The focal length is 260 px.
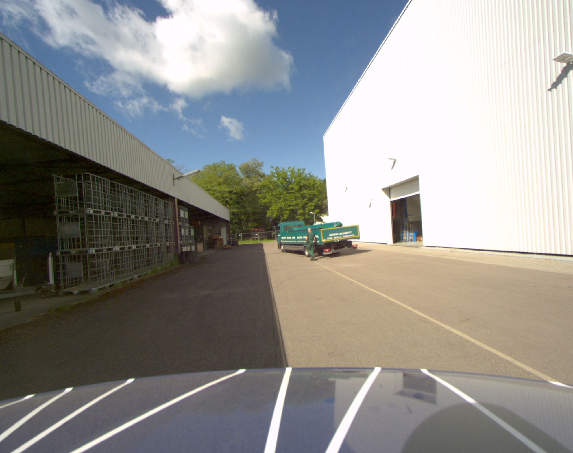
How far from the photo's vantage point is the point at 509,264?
8.75 metres

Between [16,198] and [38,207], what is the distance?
12.4 feet

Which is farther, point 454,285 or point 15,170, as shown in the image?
point 15,170

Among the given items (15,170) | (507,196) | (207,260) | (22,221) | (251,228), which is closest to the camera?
(507,196)

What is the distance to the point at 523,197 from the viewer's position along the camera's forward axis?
9485 millimetres

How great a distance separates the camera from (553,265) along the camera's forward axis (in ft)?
26.1

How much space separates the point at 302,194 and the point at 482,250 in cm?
4385

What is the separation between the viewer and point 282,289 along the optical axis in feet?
25.4

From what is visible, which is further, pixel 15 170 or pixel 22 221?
pixel 22 221

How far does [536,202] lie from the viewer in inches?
355

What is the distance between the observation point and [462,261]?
10302 millimetres

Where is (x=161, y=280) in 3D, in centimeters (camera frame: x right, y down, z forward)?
(-507, 218, 1061)

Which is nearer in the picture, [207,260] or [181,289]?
[181,289]

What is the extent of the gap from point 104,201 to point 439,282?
10.5 metres

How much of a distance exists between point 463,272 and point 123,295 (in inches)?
418

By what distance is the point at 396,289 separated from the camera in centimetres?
700

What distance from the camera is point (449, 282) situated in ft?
23.9

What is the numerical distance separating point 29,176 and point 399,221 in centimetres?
2521

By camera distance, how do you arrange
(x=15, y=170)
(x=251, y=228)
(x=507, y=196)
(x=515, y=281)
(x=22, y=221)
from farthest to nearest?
1. (x=251, y=228)
2. (x=22, y=221)
3. (x=15, y=170)
4. (x=507, y=196)
5. (x=515, y=281)

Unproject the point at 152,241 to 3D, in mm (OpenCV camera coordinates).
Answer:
(-7152, 838, 14127)

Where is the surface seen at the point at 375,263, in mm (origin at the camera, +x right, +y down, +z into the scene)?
(4098, 1718, 12042)

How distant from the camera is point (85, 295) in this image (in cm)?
734

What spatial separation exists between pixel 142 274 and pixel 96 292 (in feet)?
10.2
